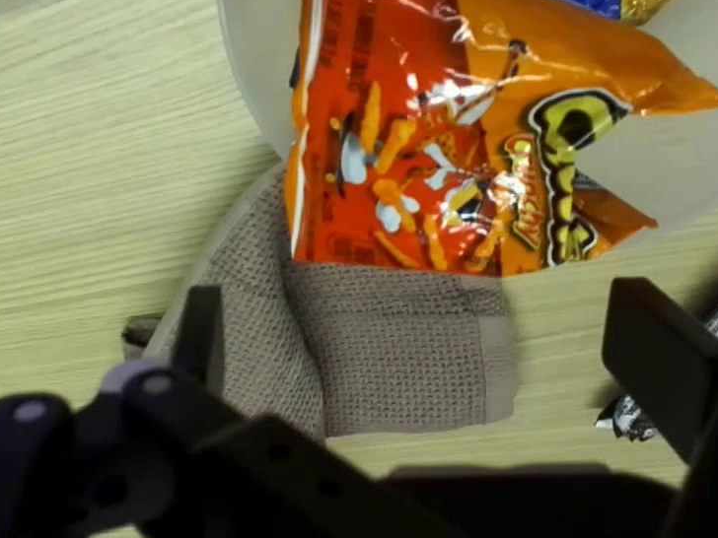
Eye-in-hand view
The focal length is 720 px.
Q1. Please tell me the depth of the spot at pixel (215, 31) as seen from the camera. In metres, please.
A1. 0.314 m

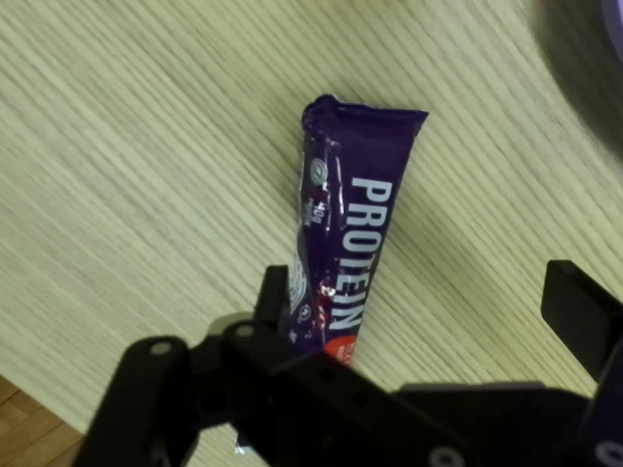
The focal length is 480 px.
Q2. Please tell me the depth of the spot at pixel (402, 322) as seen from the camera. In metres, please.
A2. 0.210 m

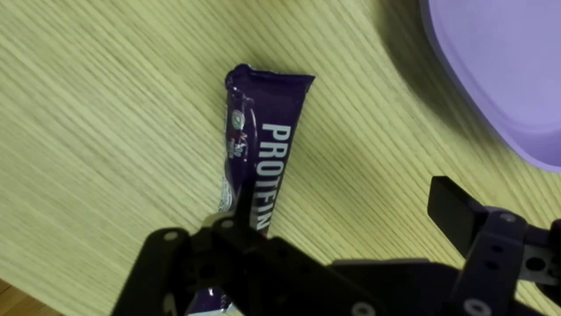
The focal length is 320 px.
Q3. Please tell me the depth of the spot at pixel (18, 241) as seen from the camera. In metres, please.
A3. 0.187 m

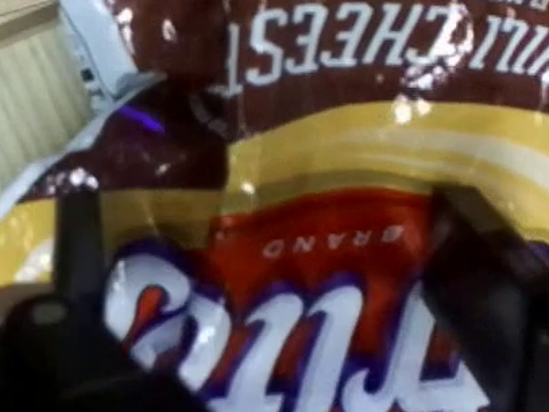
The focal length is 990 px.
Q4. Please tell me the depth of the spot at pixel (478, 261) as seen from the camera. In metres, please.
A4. 0.154 m

